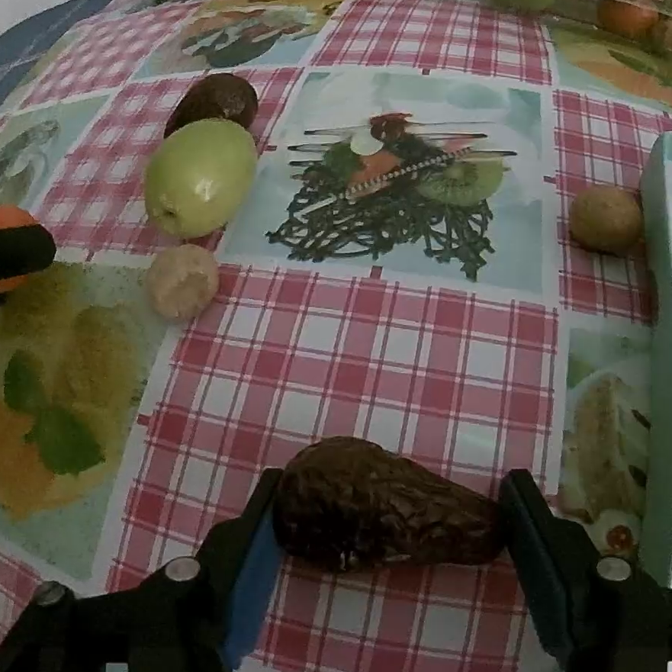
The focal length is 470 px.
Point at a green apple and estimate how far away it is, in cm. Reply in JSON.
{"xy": [200, 188], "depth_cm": 14.1}
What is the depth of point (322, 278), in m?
0.156
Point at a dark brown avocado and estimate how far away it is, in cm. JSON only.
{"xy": [388, 516], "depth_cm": 10.1}
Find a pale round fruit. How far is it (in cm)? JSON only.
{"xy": [181, 279], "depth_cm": 13.4}
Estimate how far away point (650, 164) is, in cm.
15.2
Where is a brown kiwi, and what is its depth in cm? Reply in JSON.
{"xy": [607, 219], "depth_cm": 14.2}
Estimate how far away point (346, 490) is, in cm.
10.1
